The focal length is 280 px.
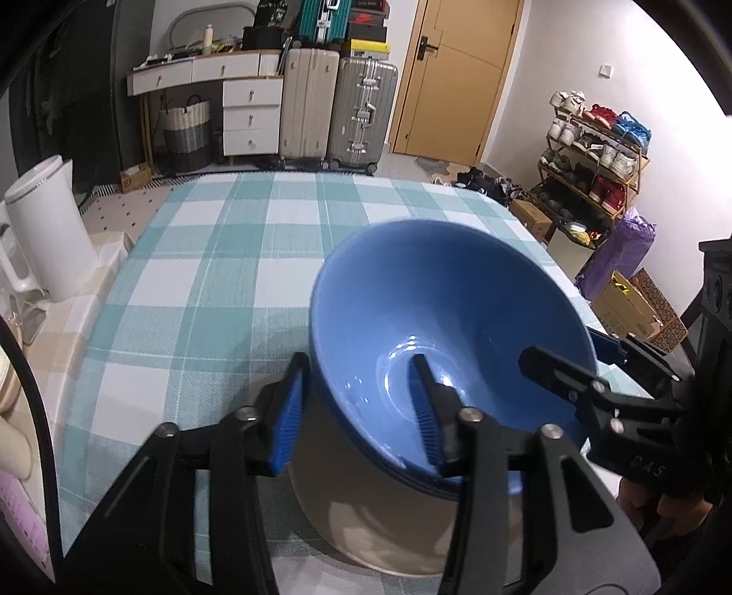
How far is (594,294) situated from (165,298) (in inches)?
78.70

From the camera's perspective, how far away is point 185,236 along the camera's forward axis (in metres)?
0.38

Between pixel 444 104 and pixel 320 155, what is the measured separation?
1547 millimetres

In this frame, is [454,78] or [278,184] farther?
[454,78]

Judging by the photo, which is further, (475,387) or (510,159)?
(510,159)

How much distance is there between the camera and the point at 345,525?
0.15 metres

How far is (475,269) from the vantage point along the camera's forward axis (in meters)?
0.22

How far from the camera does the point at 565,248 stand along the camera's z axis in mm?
1321

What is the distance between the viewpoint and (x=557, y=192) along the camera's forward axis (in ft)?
5.82

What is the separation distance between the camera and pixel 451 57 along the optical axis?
1.98 meters

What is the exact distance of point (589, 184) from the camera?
1.37 meters

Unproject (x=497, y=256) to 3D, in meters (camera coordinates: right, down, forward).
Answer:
(0.115, -0.024, 0.211)

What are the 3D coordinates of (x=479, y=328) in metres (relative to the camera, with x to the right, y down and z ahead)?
(0.101, 0.036, 0.219)

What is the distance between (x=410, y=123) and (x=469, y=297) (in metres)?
2.85

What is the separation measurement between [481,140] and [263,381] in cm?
342.5

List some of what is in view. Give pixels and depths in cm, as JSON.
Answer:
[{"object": "blue bowl", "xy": [438, 320], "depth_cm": 22.2}]

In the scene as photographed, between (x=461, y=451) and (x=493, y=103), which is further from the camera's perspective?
(x=493, y=103)

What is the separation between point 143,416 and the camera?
0.18m
